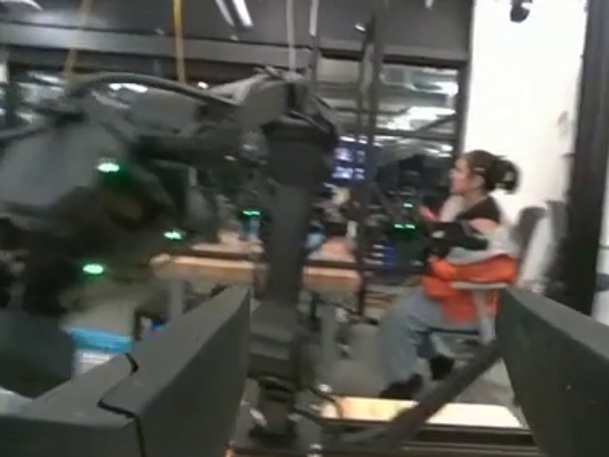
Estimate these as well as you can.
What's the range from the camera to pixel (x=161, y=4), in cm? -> 435.0 cm
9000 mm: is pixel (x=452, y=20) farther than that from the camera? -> no
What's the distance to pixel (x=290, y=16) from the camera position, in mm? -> 4261 mm
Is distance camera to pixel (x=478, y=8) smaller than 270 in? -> yes
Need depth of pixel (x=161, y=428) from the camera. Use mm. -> 65 mm
